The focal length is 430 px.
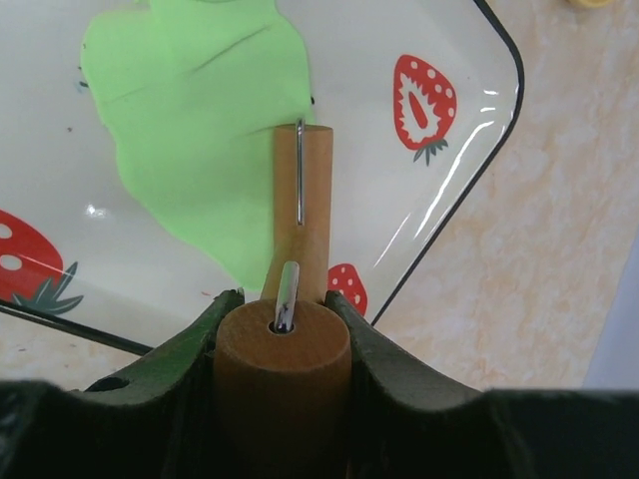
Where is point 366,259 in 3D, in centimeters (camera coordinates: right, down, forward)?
(3.2, 1.4, 29.6)

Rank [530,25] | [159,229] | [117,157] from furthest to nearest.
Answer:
[530,25], [159,229], [117,157]

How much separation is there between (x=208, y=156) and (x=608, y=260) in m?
0.409

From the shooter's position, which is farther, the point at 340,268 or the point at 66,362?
the point at 340,268

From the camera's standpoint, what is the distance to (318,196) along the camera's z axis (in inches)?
7.85

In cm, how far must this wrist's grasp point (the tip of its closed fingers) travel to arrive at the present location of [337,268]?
14.0

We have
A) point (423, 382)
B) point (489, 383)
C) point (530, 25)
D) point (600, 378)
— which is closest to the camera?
point (423, 382)

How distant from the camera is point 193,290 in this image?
245 mm

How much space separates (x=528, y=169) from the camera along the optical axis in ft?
1.099

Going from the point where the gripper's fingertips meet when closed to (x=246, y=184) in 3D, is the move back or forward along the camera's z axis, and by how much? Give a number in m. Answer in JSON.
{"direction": "forward", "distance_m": 0.085}

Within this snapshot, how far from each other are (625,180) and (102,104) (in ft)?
1.390

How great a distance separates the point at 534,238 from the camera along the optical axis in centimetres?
37.1

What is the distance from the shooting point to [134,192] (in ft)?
0.687

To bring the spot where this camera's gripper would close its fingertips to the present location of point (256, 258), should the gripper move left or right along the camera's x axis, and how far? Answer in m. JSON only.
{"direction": "left", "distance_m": 0.025}

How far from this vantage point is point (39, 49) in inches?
6.77

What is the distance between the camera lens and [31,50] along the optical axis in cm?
17.1

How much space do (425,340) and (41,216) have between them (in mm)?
289

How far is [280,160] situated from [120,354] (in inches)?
5.72

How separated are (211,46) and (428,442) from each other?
207 millimetres

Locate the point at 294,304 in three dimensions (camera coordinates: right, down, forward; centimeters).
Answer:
(-0.7, 1.7, 11.2)

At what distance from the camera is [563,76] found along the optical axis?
1.033ft

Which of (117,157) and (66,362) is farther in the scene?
(66,362)

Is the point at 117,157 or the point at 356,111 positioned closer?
the point at 117,157

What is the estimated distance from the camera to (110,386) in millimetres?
72

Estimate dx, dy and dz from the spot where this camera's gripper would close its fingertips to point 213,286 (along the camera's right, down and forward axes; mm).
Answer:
(-50, 6, 101)

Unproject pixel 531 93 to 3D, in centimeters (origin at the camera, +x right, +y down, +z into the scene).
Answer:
(14.7, -10.2, 30.7)

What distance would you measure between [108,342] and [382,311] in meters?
0.188
